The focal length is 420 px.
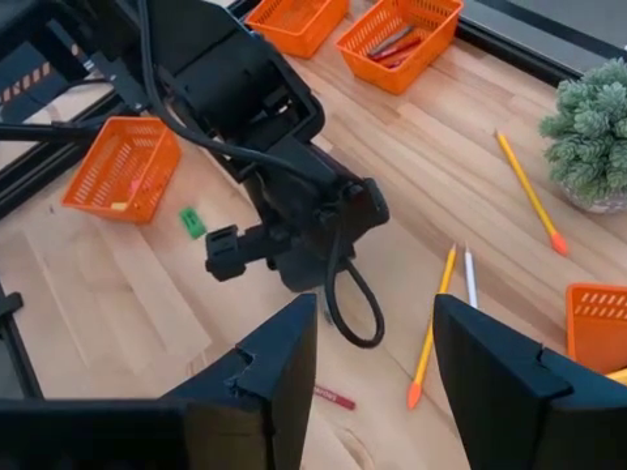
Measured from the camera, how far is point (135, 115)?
69.5 centimetres

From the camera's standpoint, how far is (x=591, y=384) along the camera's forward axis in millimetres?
60

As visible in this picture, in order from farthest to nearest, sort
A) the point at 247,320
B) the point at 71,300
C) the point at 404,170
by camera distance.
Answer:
the point at 71,300
the point at 404,170
the point at 247,320

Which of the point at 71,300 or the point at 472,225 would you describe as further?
the point at 71,300

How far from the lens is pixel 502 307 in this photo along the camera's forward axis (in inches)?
16.46

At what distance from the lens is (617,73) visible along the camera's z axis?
0.358m

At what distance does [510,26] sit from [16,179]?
181.3 centimetres

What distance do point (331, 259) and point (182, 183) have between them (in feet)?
1.249

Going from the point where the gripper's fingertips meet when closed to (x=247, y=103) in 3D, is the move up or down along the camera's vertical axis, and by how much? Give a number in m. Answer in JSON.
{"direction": "up", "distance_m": 0.107}

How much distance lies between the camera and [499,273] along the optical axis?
17.11 inches

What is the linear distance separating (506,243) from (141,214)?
461 millimetres

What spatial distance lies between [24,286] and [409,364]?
0.536 meters

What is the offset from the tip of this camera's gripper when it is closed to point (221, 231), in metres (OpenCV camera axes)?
(-0.106, -0.022, 0.309)

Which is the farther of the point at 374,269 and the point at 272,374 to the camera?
the point at 374,269

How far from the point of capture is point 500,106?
533 millimetres

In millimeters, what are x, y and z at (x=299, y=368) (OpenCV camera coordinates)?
(-2, 25, 81)

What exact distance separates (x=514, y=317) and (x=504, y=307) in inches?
0.52

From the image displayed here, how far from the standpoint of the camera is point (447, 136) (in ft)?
1.749

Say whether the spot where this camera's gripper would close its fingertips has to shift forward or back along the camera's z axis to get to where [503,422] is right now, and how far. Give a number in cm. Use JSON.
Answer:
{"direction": "back", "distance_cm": 3.8}

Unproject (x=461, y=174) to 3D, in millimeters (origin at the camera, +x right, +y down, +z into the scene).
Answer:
(180, -73, 502)

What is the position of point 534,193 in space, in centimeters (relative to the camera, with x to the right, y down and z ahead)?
(25.0, -4.6, 46.1)

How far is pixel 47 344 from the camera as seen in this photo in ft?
1.814

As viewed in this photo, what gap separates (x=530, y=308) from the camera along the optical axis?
16.14 inches

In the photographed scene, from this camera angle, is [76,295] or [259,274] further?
[76,295]

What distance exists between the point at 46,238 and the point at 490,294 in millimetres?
616

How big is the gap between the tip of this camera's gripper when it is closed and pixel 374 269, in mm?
372

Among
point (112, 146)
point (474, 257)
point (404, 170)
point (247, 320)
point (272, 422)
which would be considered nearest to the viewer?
point (272, 422)
